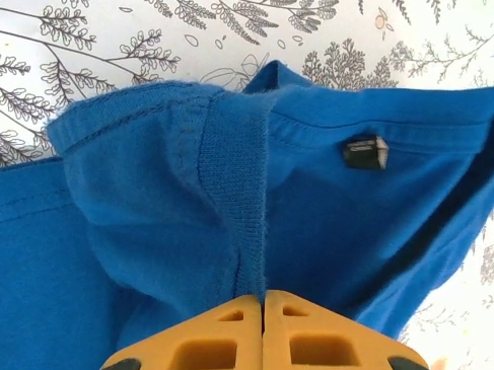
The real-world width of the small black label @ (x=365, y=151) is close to 1.9 cm.
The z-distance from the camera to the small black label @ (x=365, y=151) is 16.9 cm.
